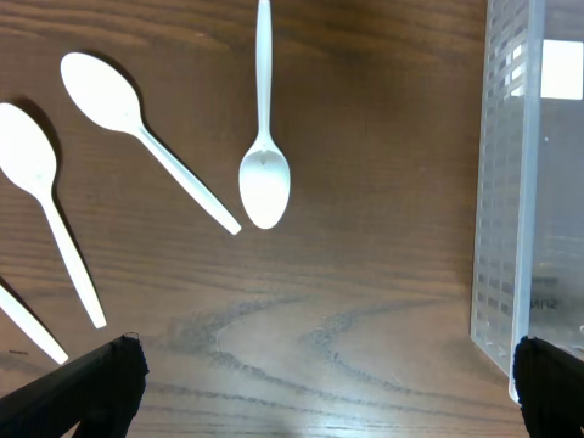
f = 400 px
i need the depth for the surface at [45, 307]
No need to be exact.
Looks like 30 centimeters.
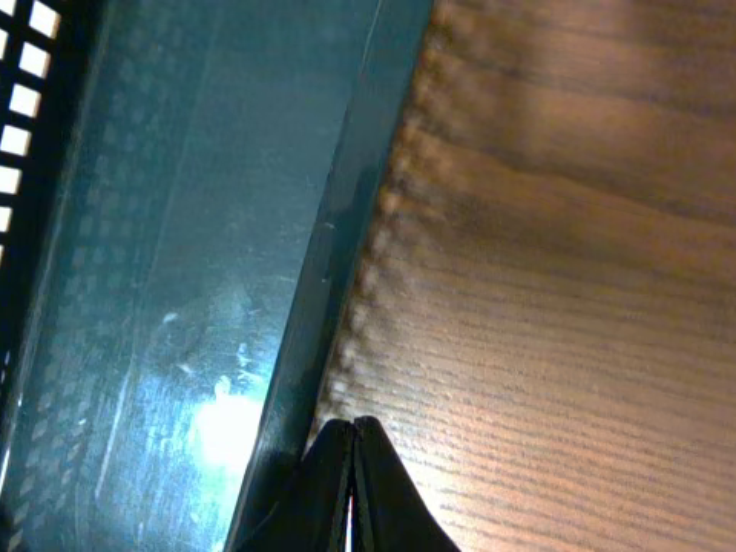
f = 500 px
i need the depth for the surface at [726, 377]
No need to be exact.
Looks like 15 centimeters.
